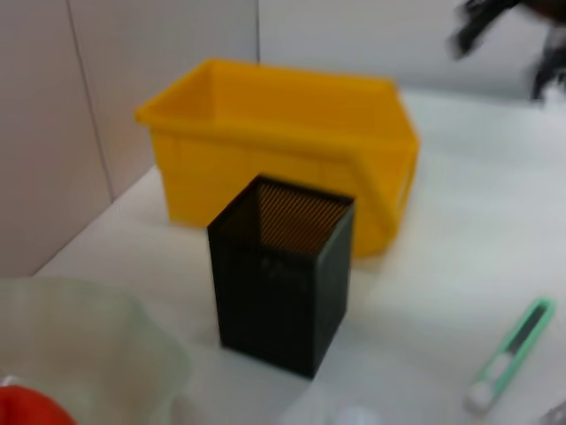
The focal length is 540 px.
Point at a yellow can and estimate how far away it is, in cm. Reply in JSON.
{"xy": [274, 133], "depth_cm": 40.0}
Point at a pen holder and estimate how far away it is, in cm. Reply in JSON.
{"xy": [283, 274], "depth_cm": 31.3}
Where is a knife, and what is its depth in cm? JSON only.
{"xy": [514, 354], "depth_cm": 36.7}
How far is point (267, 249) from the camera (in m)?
0.307
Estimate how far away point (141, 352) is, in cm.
33.5
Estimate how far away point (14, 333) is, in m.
0.357
